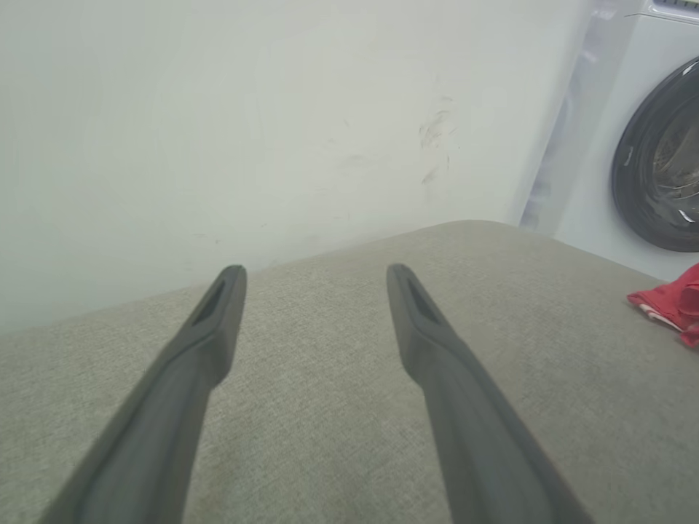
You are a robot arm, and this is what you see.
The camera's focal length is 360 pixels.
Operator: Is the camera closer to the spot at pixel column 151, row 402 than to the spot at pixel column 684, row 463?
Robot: yep
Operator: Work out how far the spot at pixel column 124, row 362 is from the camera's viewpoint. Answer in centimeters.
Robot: It's about 20.4 cm away.
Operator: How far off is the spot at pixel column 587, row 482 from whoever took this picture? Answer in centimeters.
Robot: The camera is 17.0 cm from the spot at pixel column 587, row 482.
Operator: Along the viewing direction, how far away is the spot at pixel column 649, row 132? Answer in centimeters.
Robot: The camera is 80.1 cm from the spot at pixel column 649, row 132.
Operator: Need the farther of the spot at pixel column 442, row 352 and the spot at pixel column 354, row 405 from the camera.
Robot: The spot at pixel column 354, row 405 sits farther back.
